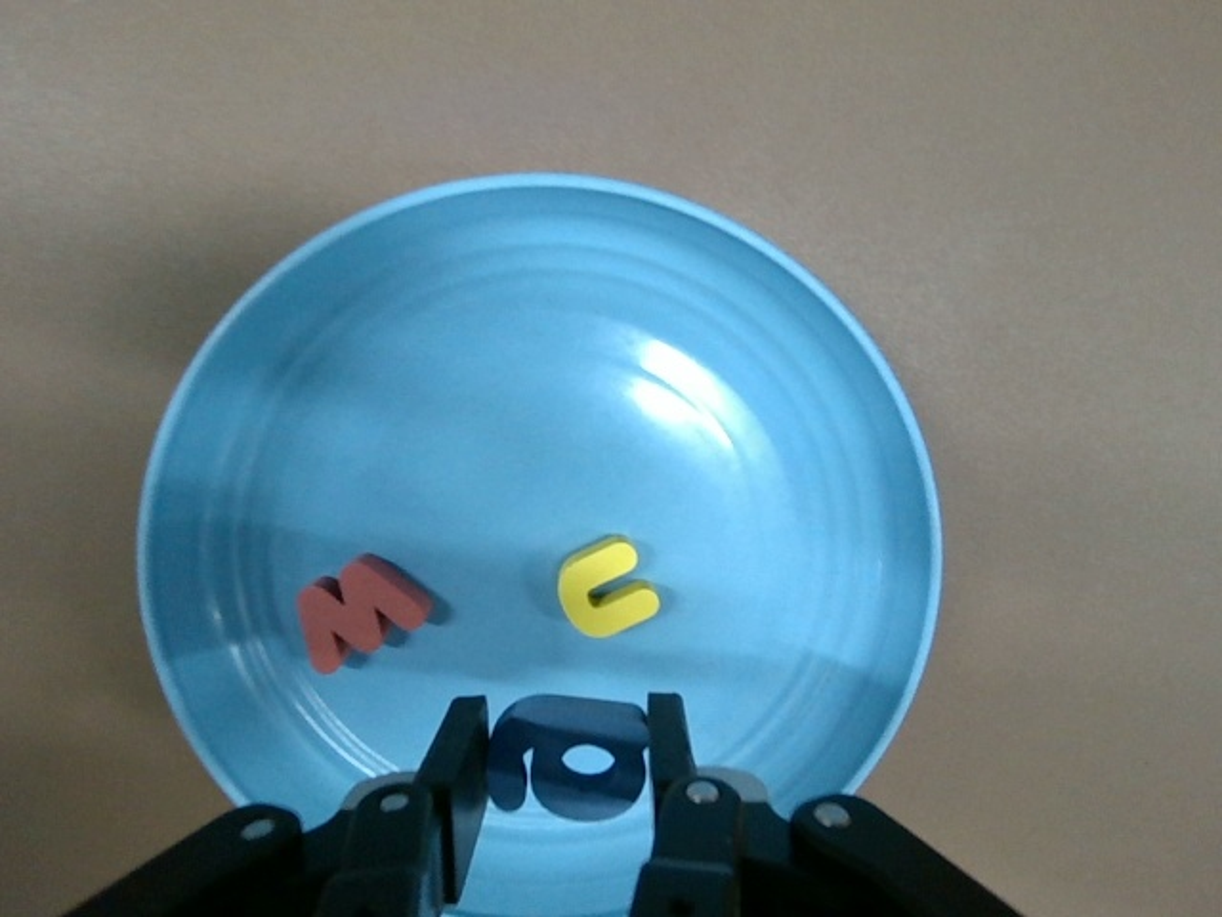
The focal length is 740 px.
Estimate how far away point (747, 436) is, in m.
0.197
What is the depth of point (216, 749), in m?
0.186
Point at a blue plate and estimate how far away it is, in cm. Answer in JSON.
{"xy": [537, 383], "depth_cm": 19.2}
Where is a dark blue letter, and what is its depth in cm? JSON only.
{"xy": [575, 763], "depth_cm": 14.3}
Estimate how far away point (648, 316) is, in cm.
18.9
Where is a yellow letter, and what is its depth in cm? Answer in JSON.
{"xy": [581, 597], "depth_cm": 19.6}
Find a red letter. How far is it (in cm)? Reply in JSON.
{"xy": [365, 612], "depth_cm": 19.5}
